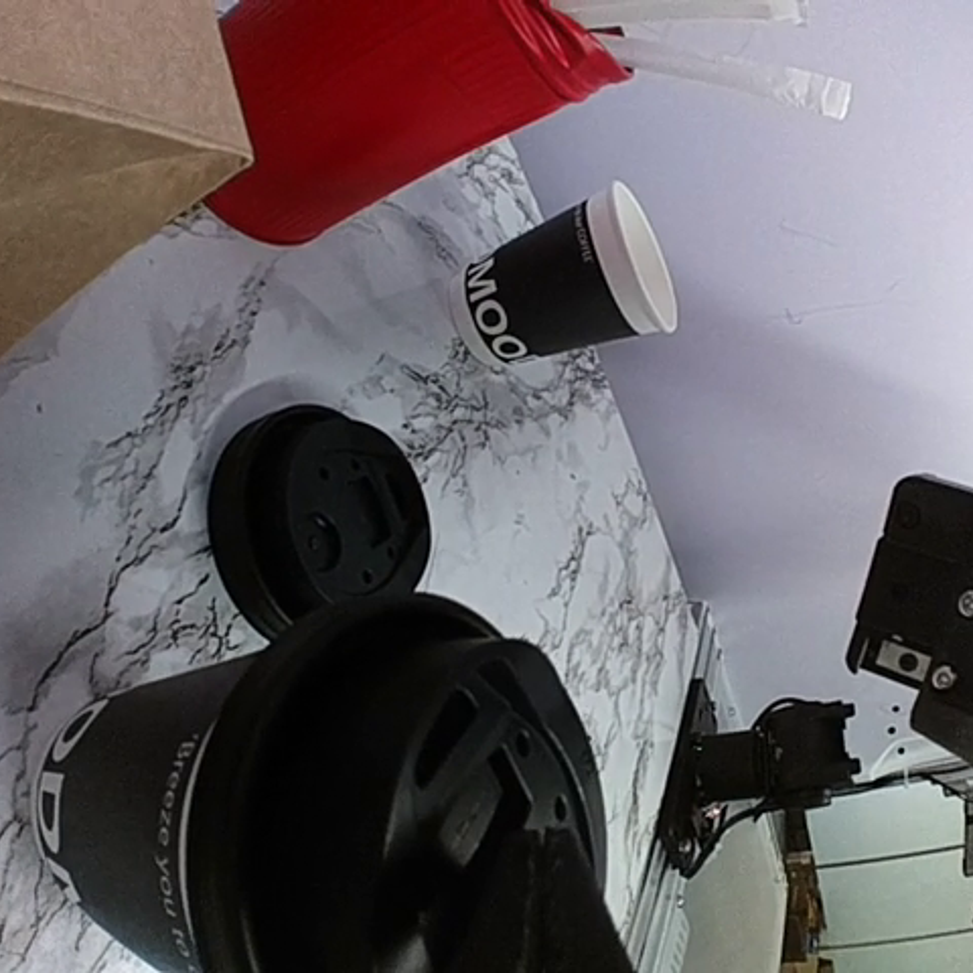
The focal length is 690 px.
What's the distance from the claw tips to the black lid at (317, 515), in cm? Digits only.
15.0
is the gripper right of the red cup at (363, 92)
yes
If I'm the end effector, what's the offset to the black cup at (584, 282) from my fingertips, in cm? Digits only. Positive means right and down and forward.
[+2.3, -4.8, +28.7]
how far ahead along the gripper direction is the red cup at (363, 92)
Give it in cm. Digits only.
16.4
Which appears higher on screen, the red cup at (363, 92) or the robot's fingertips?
the red cup at (363, 92)
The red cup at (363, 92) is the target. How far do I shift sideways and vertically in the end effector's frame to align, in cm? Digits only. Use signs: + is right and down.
[-5.7, -12.8]
